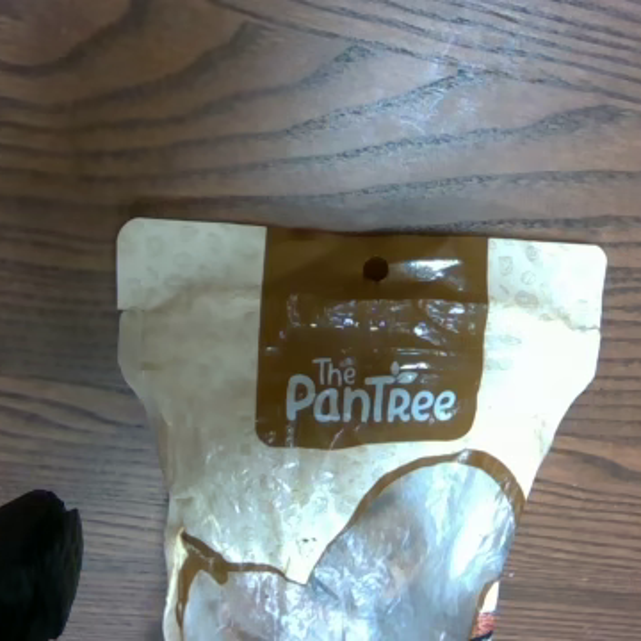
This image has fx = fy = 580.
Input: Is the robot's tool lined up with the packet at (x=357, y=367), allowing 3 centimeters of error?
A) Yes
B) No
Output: A
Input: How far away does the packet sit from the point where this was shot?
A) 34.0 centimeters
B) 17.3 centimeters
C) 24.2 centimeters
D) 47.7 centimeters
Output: B
